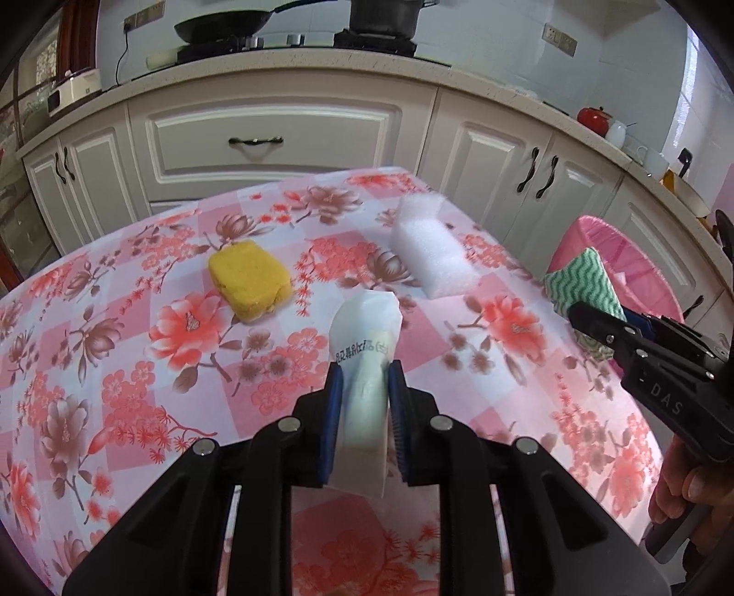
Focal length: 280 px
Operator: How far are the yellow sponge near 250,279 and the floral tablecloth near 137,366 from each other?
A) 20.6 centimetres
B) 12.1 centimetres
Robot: B)
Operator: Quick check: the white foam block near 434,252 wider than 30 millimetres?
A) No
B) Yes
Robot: B)
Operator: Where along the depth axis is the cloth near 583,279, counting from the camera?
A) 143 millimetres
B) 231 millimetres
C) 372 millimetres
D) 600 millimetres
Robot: A)
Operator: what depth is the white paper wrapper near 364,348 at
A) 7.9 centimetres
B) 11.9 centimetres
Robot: B)
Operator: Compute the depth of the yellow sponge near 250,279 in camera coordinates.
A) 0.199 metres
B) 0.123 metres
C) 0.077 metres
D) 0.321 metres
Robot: A)
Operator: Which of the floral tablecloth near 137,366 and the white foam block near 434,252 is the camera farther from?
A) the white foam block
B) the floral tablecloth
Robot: A)
